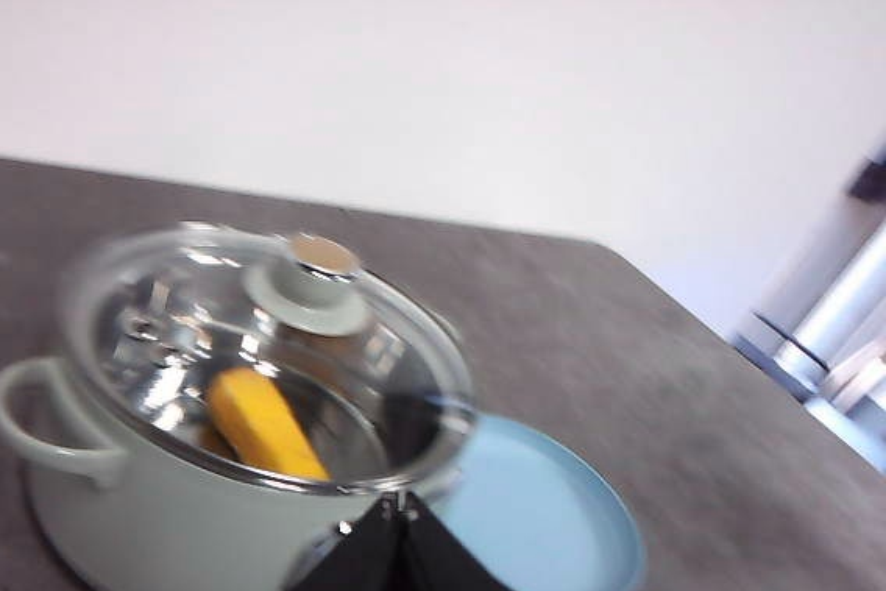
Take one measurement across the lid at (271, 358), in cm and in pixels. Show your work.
True size ~ 23.6 cm
Endpoints: (64, 337), (469, 379)
Size in the image = sqrt((469 - 64)**2 + (379 - 337)**2) = 407 px
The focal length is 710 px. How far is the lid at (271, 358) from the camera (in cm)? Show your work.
Depth = focal length * true size / size in the image = 710 * 23.6 / 407 = 41.2 cm
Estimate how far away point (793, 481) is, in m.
0.792
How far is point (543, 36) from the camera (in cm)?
94.2
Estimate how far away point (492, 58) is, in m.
0.930
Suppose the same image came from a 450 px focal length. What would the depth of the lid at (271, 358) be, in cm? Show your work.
Depth = focal length * true size / size in the image = 450 * 23.6 / 407 = 26.1 cm
